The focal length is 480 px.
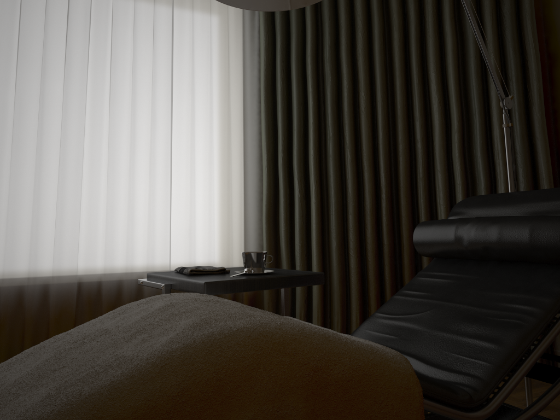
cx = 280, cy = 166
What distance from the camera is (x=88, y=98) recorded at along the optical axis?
2.53m

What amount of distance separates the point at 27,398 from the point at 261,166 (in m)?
2.17

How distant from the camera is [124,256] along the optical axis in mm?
2493

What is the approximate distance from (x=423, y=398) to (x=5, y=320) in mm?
1998

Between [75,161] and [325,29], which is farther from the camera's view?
[325,29]

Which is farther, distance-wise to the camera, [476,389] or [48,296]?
[48,296]

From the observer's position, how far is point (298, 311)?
2598 millimetres

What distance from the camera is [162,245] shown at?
8.44 ft

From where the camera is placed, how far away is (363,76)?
2.68m

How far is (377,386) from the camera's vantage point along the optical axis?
35.2 inches

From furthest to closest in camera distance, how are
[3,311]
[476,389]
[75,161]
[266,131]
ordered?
[266,131], [75,161], [3,311], [476,389]

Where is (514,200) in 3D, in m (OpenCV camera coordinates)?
(0.78, 0.11, 1.60)

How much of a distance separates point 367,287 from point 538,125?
1.18 m

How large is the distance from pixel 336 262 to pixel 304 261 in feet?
0.58

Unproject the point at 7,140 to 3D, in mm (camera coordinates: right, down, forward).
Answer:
(-1315, -127, 2330)

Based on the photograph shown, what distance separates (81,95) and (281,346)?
2.06 meters

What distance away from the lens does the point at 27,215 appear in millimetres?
2325

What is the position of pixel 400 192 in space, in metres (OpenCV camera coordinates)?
(0.65, 0.14, 2.60)

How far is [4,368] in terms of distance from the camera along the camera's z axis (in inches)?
41.4

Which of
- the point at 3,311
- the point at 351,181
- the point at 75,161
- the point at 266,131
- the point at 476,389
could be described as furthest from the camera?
the point at 266,131

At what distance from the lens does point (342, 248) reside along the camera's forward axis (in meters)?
2.59

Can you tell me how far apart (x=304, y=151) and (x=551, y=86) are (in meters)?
1.36
